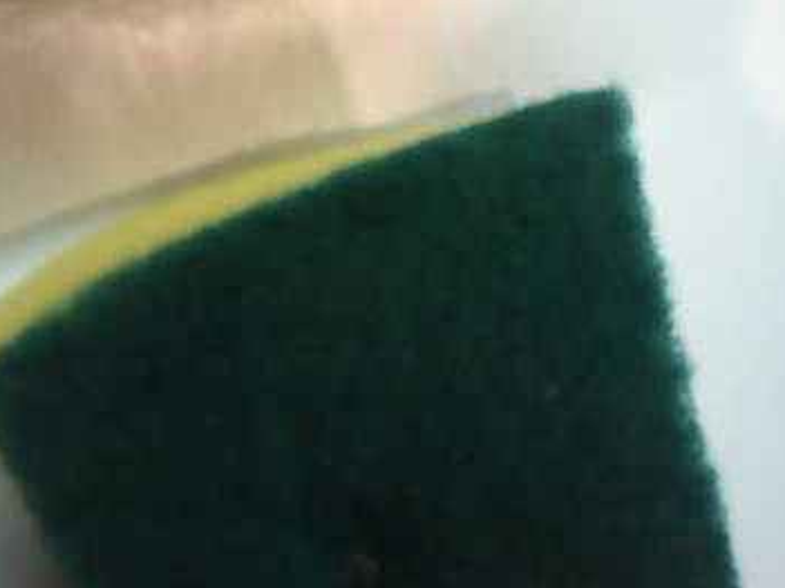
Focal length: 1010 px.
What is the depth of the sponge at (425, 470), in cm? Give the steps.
Real size ≈ 6.4 cm
Endpoints: (62, 561), (689, 405)
Size in the image = √((689 - 62)² + (561 - 405)²) = 646 px
Distance = focal length × real size / size in the image = 1010 × 6.4 / 646 = 10.0 cm
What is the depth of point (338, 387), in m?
0.092
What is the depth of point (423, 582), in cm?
9.5
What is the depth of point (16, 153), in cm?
9.8
